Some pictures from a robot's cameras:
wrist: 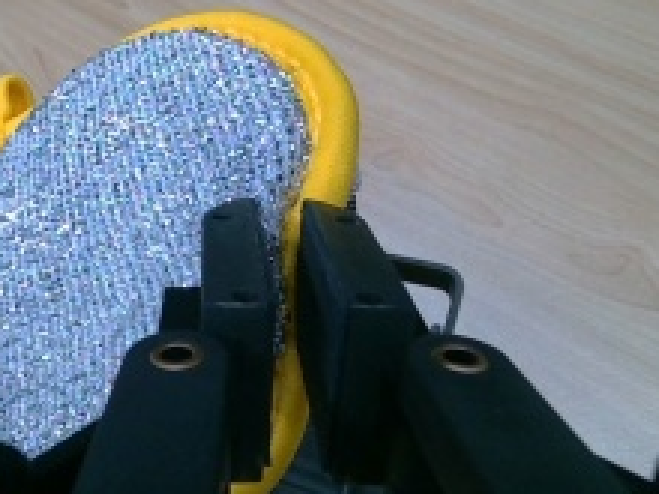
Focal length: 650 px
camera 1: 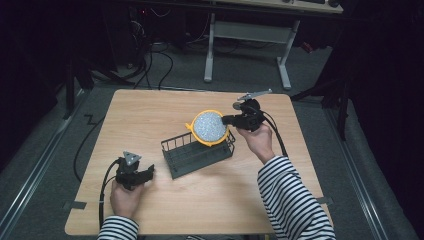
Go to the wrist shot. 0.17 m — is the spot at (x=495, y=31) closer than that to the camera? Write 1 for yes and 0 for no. 0
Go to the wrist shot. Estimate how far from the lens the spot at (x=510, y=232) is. ~0.284 m
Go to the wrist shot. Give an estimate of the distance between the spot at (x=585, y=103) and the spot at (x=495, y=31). ~0.060 m
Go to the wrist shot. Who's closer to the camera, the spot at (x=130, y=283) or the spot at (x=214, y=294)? The spot at (x=214, y=294)
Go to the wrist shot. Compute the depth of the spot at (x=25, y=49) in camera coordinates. ~0.375 m
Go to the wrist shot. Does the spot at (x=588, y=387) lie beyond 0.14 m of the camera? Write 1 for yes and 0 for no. 1
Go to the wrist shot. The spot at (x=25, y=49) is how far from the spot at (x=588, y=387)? ~0.349 m
